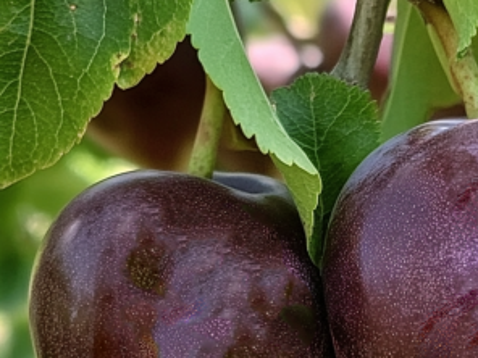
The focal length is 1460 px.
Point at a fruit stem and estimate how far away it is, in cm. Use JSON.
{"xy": [207, 133], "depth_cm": 20.7}
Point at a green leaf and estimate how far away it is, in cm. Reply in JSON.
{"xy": [328, 133], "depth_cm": 19.7}
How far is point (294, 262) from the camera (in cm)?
18.9
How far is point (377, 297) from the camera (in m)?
0.175
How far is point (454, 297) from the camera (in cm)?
17.0
